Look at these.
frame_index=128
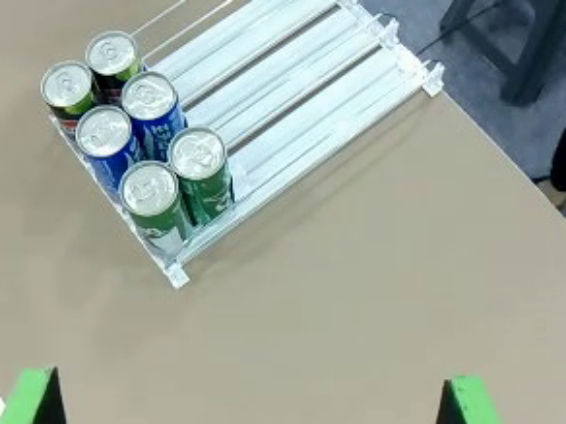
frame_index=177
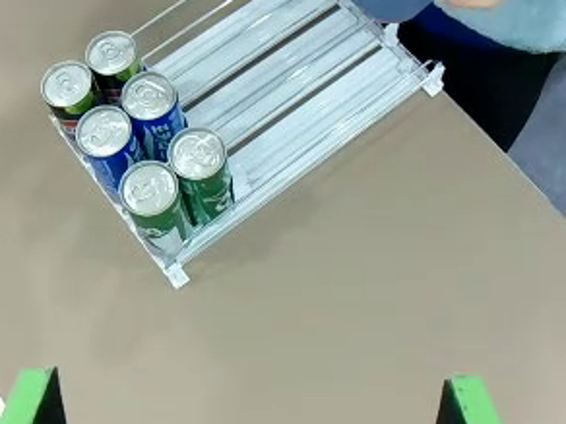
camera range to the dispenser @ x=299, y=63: 79.4 centimeters
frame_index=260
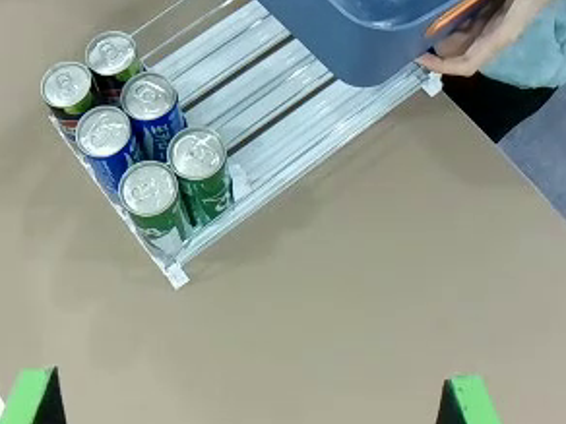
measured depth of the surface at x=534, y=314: 70.4 centimeters
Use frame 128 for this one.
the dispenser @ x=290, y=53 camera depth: 79.7 centimeters
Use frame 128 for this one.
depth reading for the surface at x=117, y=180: 66.9 centimeters
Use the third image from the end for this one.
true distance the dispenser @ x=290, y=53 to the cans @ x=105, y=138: 27.8 centimeters
